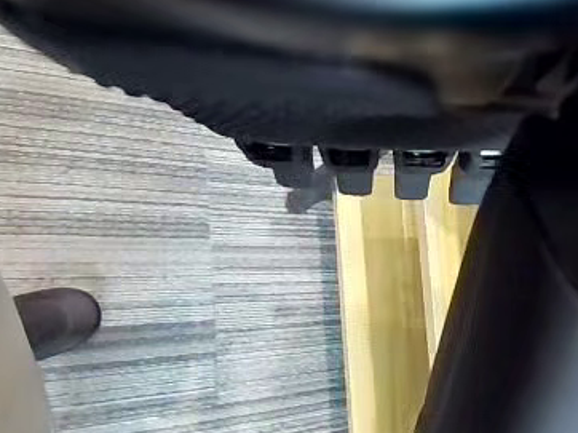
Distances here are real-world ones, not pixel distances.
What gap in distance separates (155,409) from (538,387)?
565 millimetres

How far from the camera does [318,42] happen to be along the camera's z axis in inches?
1.93

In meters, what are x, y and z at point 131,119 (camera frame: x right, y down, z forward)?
(-0.169, -0.107, 0.593)

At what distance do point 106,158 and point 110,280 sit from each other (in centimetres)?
13.1

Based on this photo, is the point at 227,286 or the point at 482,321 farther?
the point at 227,286

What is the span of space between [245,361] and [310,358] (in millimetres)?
81

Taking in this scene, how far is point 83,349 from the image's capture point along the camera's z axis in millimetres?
539

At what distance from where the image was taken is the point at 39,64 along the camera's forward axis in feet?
1.886

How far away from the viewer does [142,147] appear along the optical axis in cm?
59.0

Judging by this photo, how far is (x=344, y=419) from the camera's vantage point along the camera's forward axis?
598 millimetres

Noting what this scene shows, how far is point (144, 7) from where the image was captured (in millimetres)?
51

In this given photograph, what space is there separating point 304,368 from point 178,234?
0.221 meters

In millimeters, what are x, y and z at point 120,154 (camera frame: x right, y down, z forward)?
(-178, -66, 582)

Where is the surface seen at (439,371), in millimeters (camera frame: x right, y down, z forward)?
(19, 20, 58)

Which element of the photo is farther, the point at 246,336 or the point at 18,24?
the point at 246,336

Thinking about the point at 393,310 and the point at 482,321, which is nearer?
the point at 482,321

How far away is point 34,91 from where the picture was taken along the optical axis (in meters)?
0.568

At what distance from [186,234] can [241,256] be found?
67mm

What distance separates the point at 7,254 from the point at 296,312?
0.979ft

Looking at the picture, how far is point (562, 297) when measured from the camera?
3.6 centimetres

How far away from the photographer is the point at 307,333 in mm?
607
